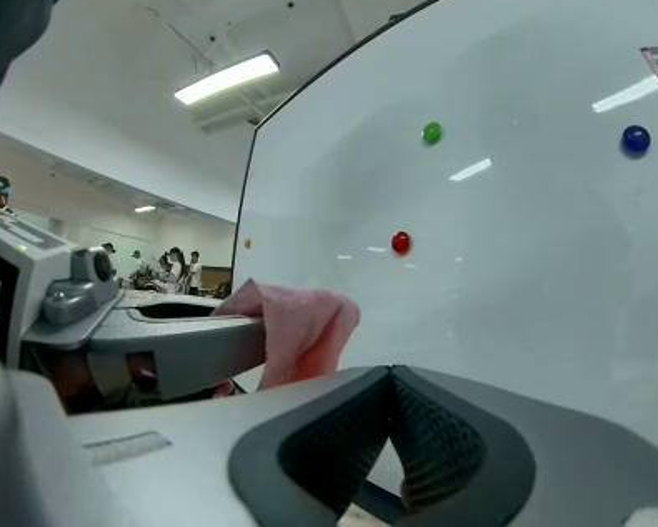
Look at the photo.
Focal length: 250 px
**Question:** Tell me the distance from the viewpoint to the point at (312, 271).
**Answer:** 48.1cm

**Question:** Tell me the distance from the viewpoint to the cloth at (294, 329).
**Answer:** 14.1cm

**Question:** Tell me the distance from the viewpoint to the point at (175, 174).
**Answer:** 346.3cm

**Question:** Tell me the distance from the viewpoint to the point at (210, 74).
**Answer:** 182.6cm

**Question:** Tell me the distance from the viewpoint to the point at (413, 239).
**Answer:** 31.2cm

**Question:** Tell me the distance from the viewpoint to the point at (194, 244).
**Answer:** 499.4cm

